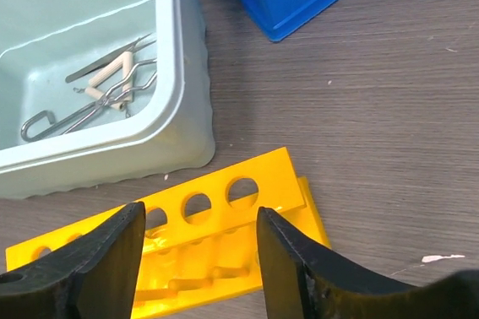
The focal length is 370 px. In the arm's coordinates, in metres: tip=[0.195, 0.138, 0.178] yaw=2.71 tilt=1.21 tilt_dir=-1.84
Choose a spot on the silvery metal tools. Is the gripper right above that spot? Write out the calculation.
Silvery metal tools: pixel (84, 116)
Spot straight below the gripper: (279, 249)
Gap right in the image ≈ -0.207 m
Gap up in the image ≈ 0.150 m
Image right, in the arm's axes = (cos(yaw), sin(yaw)) = (cos(2.71), sin(2.71)) = (-0.908, 0.418)
Image up, in the arm's axes = (-sin(yaw), cos(yaw)) = (-0.418, -0.908)
Move = gap right × image right + gap up × image up = -0.207 × (-0.908, 0.418) + 0.150 × (-0.418, -0.908) = (0.125, -0.223) m
New position = tip + move = (0.195, 0.138) + (0.125, -0.223) = (0.320, -0.085) m
Distance to move = √(0.125² + (-0.223)²) = 0.256 m
Lined up (within 0.02 m)? 0.256 ≥ 0.02, so no
